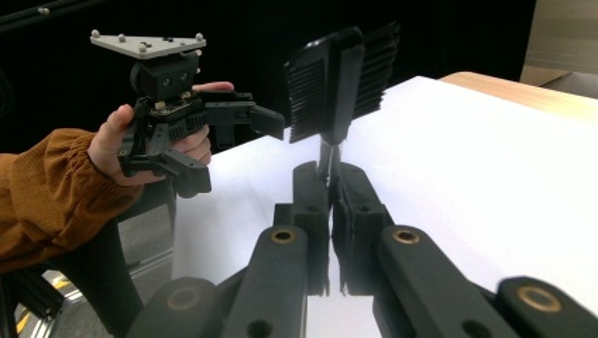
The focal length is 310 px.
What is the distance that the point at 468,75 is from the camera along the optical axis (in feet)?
1.97

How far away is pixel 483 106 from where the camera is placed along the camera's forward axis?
442 mm

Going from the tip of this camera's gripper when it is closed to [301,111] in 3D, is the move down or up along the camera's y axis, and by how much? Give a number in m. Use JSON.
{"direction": "up", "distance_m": 0.022}

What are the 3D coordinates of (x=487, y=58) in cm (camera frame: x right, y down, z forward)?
(67.4, -39.1, 108.5)

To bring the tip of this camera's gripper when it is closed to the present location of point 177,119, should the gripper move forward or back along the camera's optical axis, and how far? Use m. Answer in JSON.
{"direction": "forward", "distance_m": 0.170}

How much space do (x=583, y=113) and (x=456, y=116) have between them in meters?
0.15

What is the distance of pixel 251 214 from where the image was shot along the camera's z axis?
37.7cm

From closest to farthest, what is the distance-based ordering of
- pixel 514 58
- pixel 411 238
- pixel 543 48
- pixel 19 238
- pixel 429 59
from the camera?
pixel 411 238, pixel 19 238, pixel 429 59, pixel 514 58, pixel 543 48

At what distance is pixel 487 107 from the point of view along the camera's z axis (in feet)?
1.43

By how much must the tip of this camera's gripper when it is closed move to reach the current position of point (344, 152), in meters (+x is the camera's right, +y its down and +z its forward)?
(0.058, -0.028, 0.328)

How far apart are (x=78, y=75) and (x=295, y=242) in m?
1.10

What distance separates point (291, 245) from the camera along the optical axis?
0.07 metres

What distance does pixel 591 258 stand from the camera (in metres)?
0.22

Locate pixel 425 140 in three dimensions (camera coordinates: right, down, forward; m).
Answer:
(0.170, -0.037, 0.410)

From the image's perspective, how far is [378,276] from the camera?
8.0 cm

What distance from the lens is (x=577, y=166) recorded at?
0.30 meters

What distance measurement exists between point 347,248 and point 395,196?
0.27 metres

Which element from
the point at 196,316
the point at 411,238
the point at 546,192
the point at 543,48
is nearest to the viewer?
the point at 196,316

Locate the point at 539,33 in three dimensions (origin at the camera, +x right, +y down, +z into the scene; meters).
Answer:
(1.075, -0.602, 1.355)

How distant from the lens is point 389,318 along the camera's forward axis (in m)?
0.07

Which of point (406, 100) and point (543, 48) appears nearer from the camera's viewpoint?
point (406, 100)

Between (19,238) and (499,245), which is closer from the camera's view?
(499,245)

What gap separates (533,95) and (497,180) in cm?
25.8

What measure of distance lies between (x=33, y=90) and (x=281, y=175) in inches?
36.44

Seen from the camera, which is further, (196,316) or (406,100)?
(406,100)

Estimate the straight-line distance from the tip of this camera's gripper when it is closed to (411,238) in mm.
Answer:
46

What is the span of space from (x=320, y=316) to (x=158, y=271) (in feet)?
4.24
